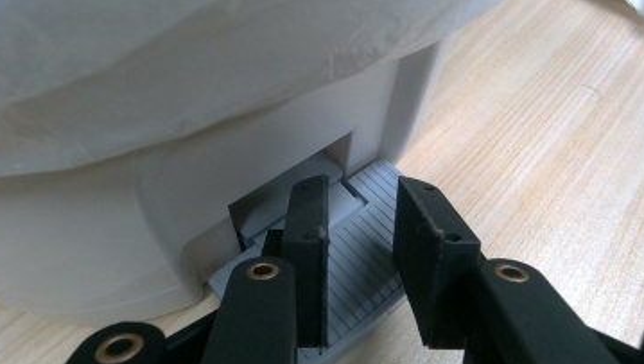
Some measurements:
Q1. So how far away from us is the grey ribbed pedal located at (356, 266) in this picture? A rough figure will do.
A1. 10 centimetres.

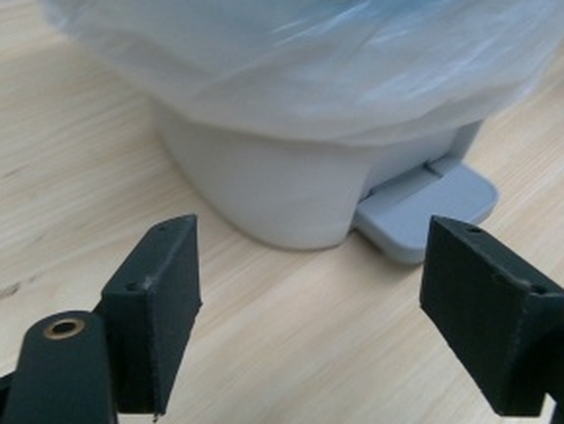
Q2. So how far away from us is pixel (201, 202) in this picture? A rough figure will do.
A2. 24 centimetres.

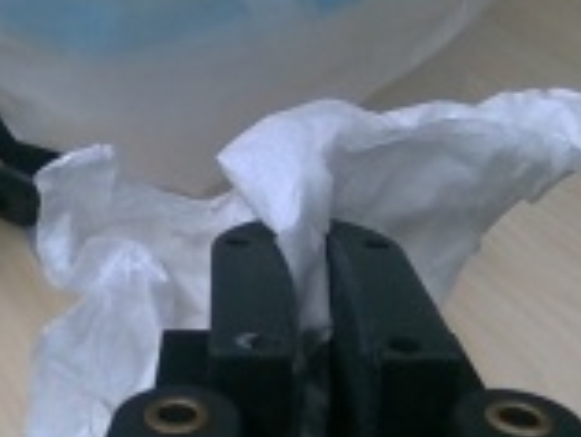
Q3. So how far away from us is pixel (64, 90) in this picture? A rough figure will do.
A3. 24 centimetres.

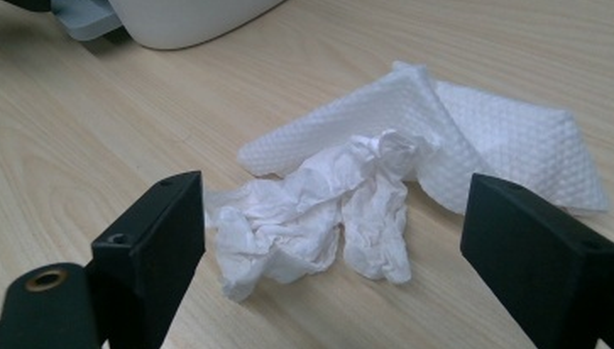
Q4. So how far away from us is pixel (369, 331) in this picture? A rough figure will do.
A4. 15 centimetres.

